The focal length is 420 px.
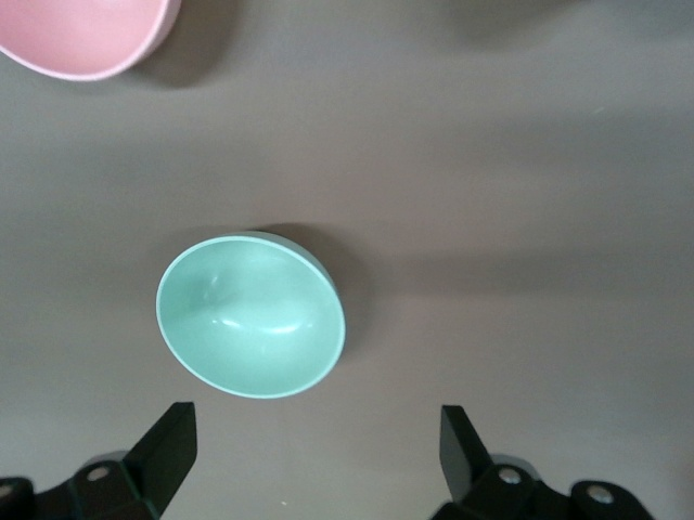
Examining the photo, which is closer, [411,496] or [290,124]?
[290,124]

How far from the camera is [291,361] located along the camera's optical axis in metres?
0.335

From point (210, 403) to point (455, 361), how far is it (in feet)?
0.777

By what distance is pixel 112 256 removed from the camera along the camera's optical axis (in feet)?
1.132

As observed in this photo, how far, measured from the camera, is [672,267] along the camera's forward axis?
0.984 feet

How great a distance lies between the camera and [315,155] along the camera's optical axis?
292mm

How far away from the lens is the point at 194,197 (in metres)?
0.315

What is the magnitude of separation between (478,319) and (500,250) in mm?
60

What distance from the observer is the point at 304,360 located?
329 millimetres

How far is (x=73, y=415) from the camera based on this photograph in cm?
43.3

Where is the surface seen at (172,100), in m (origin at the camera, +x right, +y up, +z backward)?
(-0.121, 0.111, -0.285)

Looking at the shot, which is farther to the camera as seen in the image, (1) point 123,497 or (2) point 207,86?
(2) point 207,86

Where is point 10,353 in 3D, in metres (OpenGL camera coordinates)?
(-0.329, -0.089, -0.403)

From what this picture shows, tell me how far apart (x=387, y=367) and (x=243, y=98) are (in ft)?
0.797

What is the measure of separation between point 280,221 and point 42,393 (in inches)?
12.84

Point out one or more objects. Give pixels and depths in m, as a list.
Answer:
- green bowl (249, 315): 0.350 m
- pink bowl (88, 37): 0.256 m

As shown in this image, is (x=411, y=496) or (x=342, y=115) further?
(x=411, y=496)

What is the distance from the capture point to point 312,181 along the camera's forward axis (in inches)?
11.83
